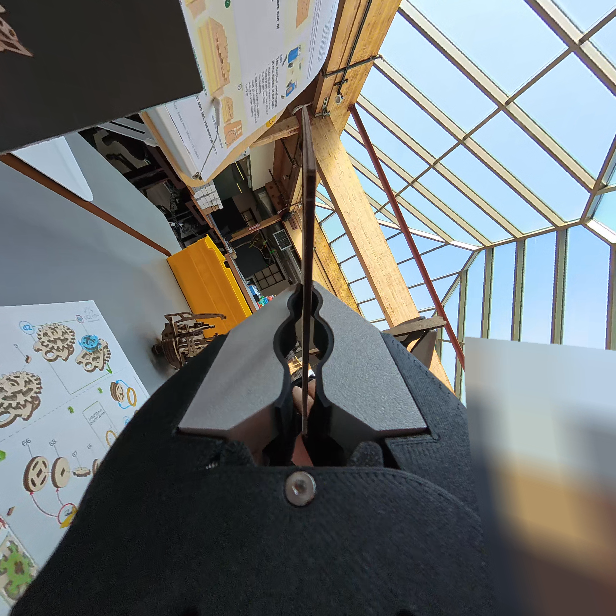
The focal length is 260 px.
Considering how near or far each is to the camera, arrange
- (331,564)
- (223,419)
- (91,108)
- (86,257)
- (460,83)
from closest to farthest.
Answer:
(331,564), (223,419), (91,108), (86,257), (460,83)

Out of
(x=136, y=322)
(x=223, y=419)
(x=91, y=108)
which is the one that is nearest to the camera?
(x=223, y=419)

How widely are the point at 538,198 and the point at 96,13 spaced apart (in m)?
6.403

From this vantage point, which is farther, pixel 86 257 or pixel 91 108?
pixel 86 257

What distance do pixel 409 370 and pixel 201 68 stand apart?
0.350 m

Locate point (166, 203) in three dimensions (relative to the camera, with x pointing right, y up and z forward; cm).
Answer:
(-231.4, 171.4, 424.2)

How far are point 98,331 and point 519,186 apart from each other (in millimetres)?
6246

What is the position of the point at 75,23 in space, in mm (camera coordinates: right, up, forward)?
(-92, 113, 103)

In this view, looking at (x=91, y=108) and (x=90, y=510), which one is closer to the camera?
(x=90, y=510)

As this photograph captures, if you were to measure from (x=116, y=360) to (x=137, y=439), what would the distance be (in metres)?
0.229

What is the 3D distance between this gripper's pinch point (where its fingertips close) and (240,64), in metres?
0.311

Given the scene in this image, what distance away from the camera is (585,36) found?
2721 millimetres

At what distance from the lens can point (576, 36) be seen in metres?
2.754

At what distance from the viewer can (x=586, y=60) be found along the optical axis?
9.309 ft

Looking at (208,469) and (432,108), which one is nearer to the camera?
(208,469)

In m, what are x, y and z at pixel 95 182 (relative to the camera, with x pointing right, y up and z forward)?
(-0.320, 0.190, 0.389)

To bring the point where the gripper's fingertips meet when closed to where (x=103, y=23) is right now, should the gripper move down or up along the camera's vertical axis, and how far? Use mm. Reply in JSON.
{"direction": "up", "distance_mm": 103}

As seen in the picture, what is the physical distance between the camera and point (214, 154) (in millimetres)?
378

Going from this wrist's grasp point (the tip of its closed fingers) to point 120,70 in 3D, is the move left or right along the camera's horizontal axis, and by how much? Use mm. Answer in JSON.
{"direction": "left", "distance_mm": 91}

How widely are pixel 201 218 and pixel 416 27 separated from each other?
12.518 ft

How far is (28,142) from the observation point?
14.2cm

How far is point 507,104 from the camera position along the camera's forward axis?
11.870ft

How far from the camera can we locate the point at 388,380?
3.04 inches

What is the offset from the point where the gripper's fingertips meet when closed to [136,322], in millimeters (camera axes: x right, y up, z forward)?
(-207, -32, 160)

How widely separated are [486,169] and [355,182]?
2364 millimetres

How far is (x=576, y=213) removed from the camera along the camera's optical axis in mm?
4404

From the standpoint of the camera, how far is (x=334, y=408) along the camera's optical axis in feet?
0.228
